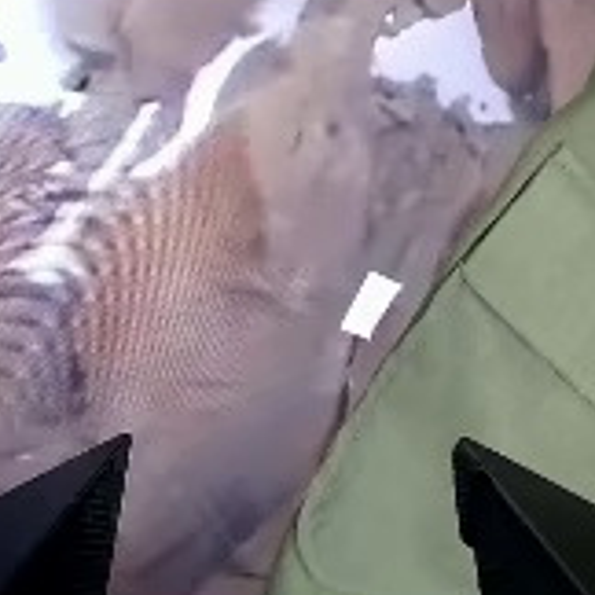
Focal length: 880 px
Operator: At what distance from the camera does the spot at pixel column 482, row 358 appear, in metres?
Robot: 0.307
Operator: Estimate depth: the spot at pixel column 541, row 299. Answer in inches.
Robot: 12.2
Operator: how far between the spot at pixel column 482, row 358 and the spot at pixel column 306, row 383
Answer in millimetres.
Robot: 67
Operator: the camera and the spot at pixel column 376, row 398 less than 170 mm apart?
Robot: no
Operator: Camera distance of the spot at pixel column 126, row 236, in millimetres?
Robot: 234
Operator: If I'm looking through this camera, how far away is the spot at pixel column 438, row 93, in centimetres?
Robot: 26.5
